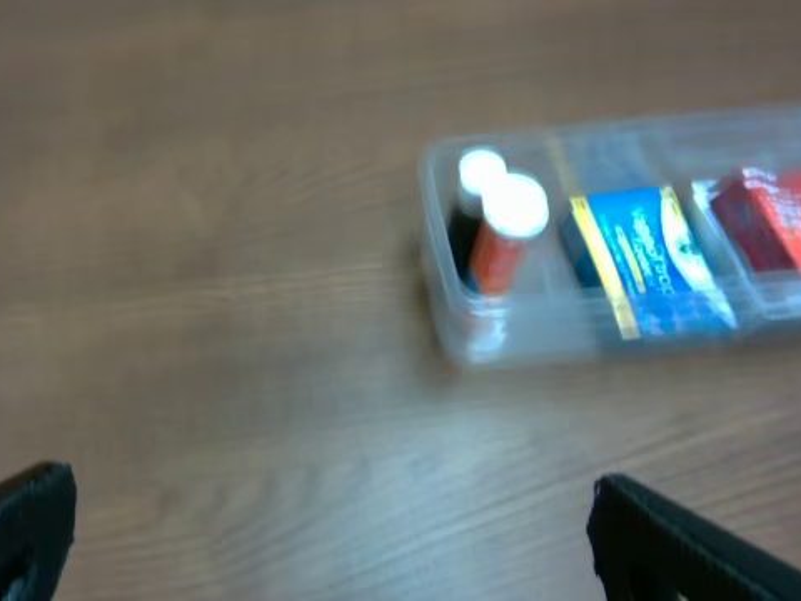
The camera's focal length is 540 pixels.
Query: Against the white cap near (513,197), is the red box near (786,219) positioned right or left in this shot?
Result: Right.
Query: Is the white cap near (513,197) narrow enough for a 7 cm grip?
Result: Yes.
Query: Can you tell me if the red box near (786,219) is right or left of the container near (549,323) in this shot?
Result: Right.
